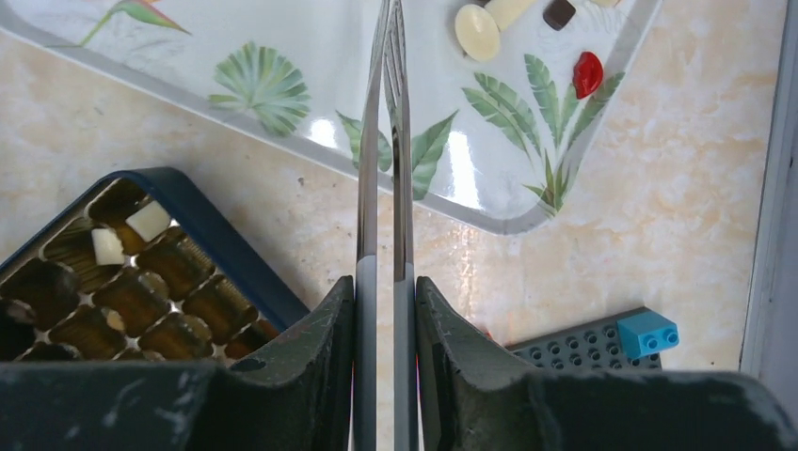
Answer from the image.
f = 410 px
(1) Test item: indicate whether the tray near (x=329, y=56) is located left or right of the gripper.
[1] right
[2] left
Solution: 2
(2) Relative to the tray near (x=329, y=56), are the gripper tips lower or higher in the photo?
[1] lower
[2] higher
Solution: 1
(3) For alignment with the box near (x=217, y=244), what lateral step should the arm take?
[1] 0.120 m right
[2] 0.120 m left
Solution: 2
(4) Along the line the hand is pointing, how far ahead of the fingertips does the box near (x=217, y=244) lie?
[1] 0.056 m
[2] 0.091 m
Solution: 2
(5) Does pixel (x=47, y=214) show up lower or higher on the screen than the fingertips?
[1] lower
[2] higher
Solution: 2
